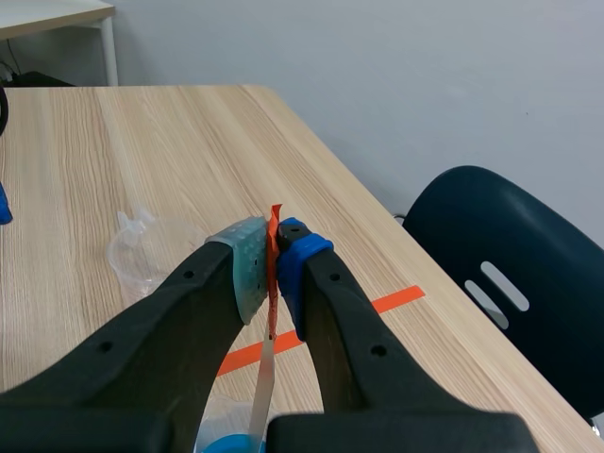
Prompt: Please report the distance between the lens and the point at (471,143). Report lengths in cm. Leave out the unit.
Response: 98.5

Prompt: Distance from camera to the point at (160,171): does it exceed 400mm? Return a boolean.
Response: true

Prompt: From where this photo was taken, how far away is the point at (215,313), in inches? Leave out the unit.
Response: 3.6

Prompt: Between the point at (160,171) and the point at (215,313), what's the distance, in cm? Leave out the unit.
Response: 55.8

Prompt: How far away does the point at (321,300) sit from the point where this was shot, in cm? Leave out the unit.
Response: 8.4

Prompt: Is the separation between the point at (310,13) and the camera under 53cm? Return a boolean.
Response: false

